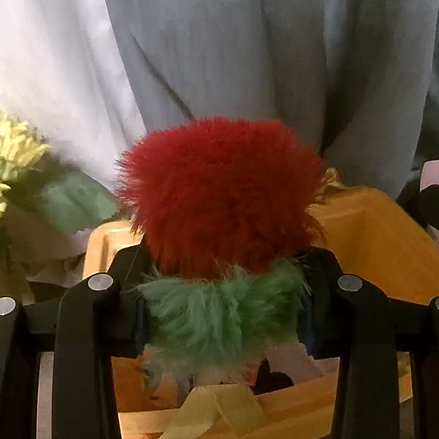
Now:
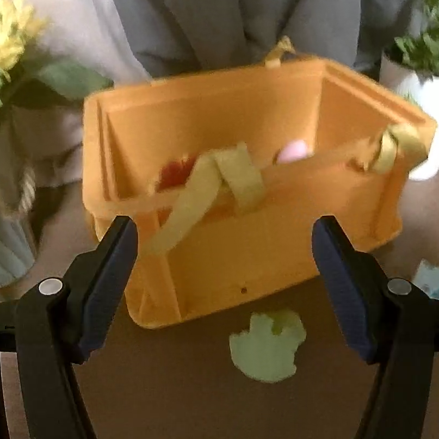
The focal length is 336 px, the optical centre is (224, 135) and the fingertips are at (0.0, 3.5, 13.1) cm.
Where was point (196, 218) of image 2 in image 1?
[191, 437]
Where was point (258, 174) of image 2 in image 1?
[259, 406]
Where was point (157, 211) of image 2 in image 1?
[146, 434]
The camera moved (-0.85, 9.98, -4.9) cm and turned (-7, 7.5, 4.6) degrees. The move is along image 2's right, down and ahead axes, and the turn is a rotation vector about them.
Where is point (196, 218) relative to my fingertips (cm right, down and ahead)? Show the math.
Match in image 1: (191, 437)
Lens distortion: too large to triangulate
Estimated depth: about 18.5 cm
Right of the camera = (x - centre x) * depth / focal length = (196 - 224) * 18.5 / 336 = -1.5 cm
Down from the camera = (y - centre y) * depth / focal length = (218 - 135) * 18.5 / 336 = 4.6 cm
Offset = (right, down, depth) - fingertips = (-1.5, 4.6, 18.5) - (0.0, 3.5, 13.1) = (-1.5, 1.1, 5.4) cm
Would the fingertips close on that exact spot? no
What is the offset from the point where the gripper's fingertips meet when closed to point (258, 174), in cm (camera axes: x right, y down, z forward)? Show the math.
Match in image 1: (259, 406)
Lens distortion: too large to triangulate
Estimated depth: about 19.6 cm
Right of the camera = (x - centre x) * depth / focal length = (258 - 224) * 19.6 / 336 = 2.0 cm
Down from the camera = (y - centre y) * depth / focal length = (174 - 135) * 19.6 / 336 = 2.3 cm
Offset = (right, down, depth) - fingertips = (2.0, 2.3, 19.6) - (0.0, 3.5, 13.1) = (2.0, -1.2, 6.5) cm
Would the fingertips close on that exact spot? no
